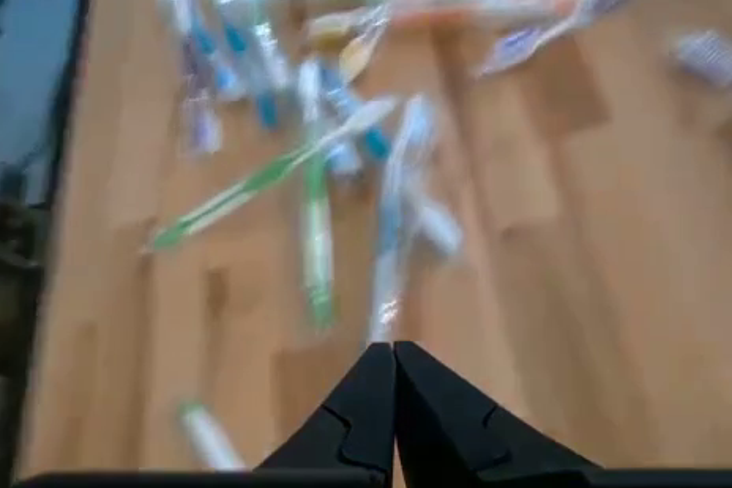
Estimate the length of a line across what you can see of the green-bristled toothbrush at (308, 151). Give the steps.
Real size ≈ 19.4 cm
Edges: (151, 248), (395, 99)
Size in pixels = √((395 − 151)² + (248 − 99)²) = 286 px
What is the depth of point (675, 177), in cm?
26.3
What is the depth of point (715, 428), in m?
0.217
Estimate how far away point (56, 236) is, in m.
0.394
